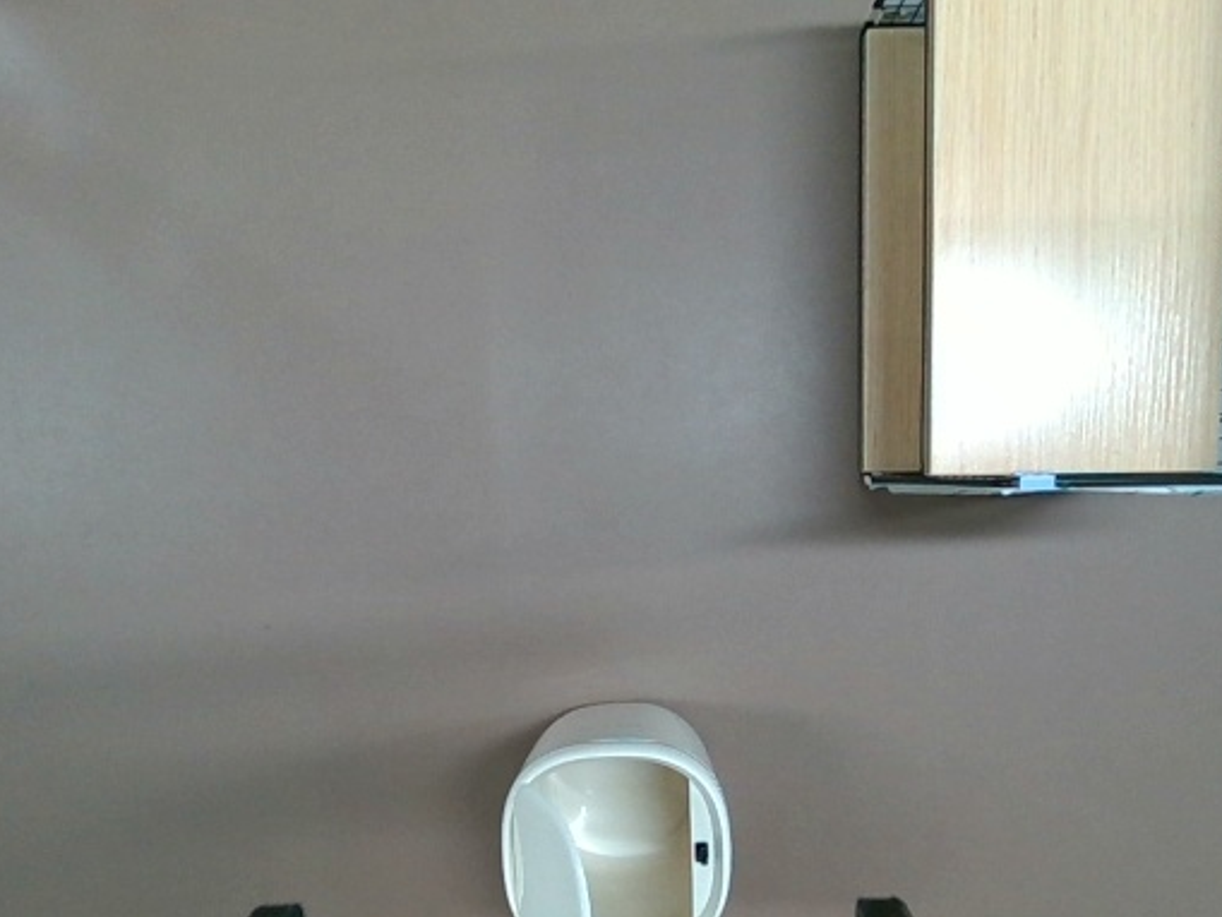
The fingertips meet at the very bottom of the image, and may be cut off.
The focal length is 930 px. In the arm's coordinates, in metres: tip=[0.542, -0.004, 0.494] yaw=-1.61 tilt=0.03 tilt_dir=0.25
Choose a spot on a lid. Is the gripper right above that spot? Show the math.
Lid: at (555, 891)
Spot straight below the gripper: (645, 578)
Error right in the image ≈ -0.052 m
Error up in the image ≈ -0.166 m
Image right, in the arm's axes = (cos(yaw), sin(yaw)) = (cos(-1.61), sin(-1.61)) = (-0.039, -0.999)
Image up, in the arm's axes = (-sin(yaw), cos(yaw)) = (0.999, -0.039)
Move = error right × image right + error up × image up = -0.052 × (-0.039, -0.999) + (-0.166) × (0.999, -0.039) = (-0.164, 0.058) m
Goal = tip + move = (0.542, -0.004) + (-0.164, 0.058) = (0.378, 0.054) m
Distance to move = √((-0.164)² + 0.058²) = 0.174 m
Lined up (within 0.02 m)? 0.174 ≥ 0.02, so no
